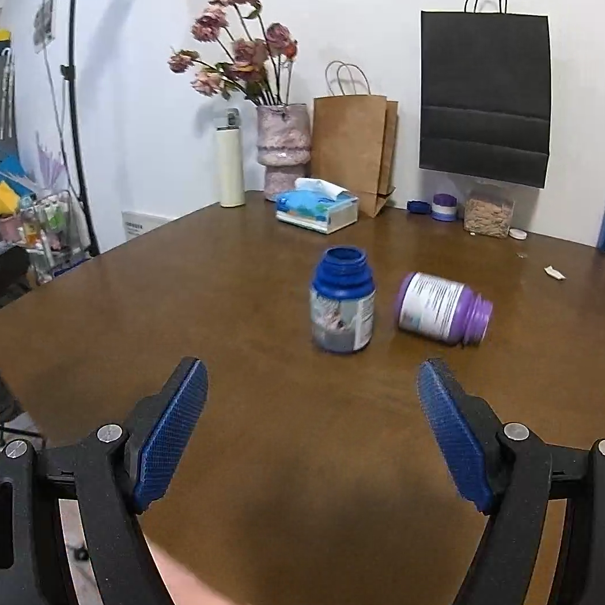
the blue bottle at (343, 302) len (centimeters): 10.9
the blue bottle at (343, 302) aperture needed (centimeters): 6.2
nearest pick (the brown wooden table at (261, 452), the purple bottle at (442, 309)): brown wooden table
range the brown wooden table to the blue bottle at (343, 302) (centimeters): 15.4
